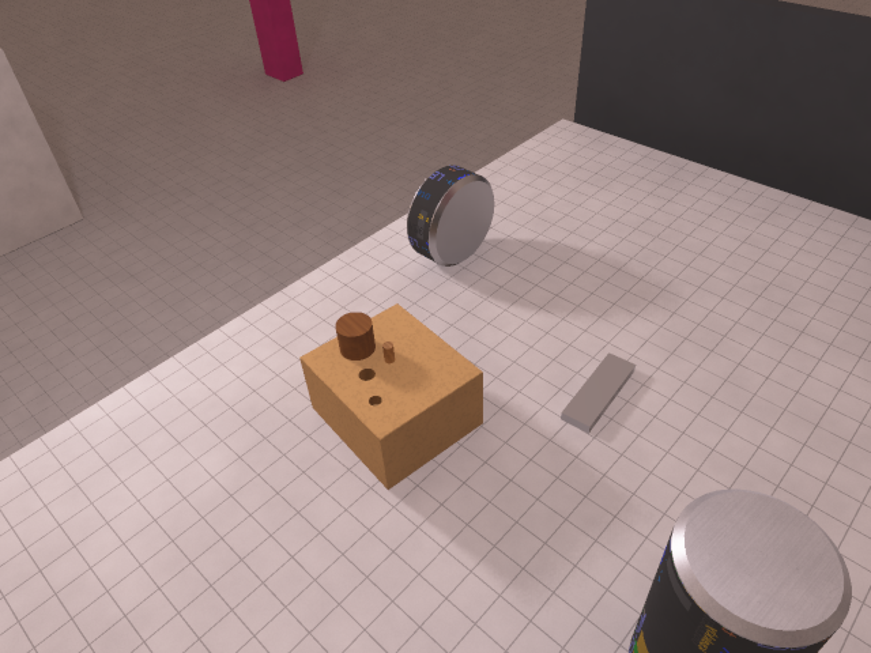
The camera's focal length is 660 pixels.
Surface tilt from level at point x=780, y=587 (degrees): 0
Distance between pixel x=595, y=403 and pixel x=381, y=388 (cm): 15
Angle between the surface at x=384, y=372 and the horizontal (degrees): 0
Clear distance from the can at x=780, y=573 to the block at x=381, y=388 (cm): 16
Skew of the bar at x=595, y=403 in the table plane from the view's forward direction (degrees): 40
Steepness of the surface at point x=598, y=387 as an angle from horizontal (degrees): 0
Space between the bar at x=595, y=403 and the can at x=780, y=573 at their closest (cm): 13
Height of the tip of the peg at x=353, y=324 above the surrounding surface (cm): 2
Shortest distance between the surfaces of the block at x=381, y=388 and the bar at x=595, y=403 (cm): 5
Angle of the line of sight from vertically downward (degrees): 47
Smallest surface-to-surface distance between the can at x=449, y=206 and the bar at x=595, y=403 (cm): 16
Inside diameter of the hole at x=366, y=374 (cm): 1
